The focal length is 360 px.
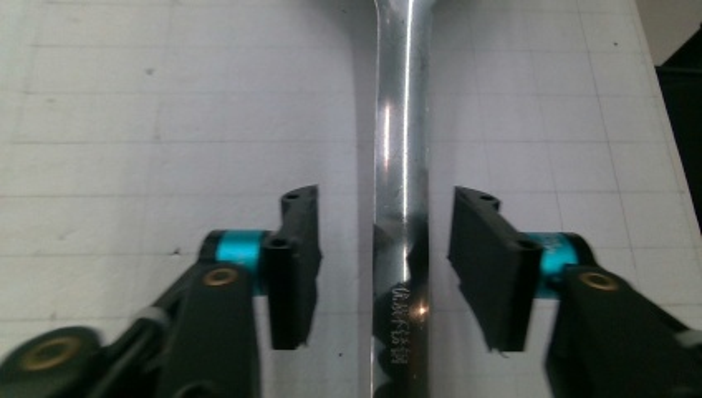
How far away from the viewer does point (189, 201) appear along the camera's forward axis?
0.119 meters

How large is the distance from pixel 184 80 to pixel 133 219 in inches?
2.09

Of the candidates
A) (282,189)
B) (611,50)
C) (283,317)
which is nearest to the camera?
(283,317)

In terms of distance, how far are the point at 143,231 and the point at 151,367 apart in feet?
0.221

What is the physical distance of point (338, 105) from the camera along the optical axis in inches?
5.14

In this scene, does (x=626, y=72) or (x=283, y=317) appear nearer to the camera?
(x=283, y=317)

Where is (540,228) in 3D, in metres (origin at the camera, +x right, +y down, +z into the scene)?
(0.065, 0.010, 0.122)

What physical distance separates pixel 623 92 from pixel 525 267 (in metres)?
0.116

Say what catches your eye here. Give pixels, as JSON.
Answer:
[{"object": "handle", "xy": [401, 208]}]

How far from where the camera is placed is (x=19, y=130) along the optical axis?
123mm

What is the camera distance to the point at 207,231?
0.381 feet

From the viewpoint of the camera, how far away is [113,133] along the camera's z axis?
12.4 cm

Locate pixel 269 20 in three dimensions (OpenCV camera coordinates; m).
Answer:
(-0.031, -0.069, 0.139)

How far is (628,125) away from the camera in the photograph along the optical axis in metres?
0.134

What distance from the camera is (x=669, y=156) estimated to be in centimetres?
13.2

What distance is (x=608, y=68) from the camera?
0.141 m

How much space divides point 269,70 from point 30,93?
84 millimetres

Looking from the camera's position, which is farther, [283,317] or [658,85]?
[658,85]
